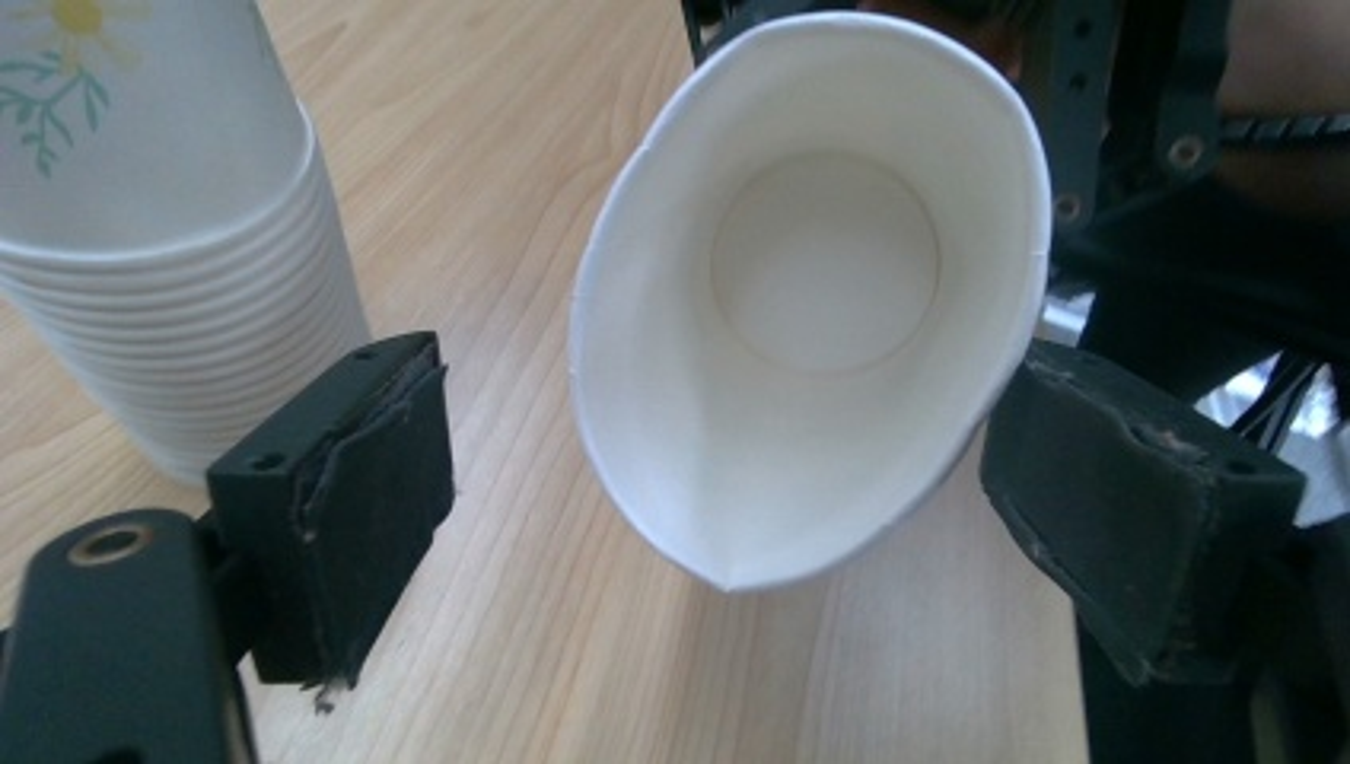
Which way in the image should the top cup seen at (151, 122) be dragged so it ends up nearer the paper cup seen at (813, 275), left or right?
Right.
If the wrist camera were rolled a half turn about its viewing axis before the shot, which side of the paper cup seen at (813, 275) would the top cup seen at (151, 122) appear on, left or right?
Right.
